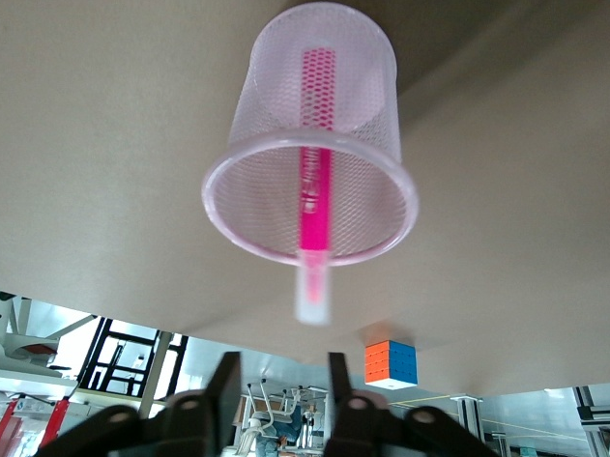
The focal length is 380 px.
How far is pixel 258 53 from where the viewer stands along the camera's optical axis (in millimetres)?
179

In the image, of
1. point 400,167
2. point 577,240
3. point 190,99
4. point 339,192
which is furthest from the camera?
point 577,240

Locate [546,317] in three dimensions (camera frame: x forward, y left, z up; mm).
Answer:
(469, -308, -113)

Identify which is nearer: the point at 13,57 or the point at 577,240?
the point at 13,57

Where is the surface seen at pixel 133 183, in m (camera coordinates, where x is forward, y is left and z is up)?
(0.304, 0.139, 0.037)

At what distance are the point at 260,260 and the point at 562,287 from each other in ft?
1.070

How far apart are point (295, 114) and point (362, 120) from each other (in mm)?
24

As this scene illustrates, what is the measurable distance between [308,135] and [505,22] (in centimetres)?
13.2

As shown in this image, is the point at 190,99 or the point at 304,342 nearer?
the point at 190,99

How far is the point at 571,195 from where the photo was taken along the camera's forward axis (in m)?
0.277

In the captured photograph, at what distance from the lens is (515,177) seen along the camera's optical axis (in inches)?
10.43

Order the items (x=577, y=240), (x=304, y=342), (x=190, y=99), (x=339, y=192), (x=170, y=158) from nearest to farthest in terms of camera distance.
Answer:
(x=339, y=192), (x=190, y=99), (x=170, y=158), (x=577, y=240), (x=304, y=342)

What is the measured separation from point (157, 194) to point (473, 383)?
0.791 m

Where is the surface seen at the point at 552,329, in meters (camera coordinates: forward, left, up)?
(0.503, -0.338, -0.139)

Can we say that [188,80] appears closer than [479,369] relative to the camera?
Yes

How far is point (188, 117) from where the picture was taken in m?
0.242

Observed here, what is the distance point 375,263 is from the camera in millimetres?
386

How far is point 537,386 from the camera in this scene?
2.633ft

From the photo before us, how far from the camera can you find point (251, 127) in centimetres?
14.3

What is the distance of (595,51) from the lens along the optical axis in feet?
0.614

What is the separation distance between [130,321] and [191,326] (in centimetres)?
10.2

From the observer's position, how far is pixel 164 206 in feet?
1.071

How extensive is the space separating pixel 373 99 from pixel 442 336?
1.642 ft
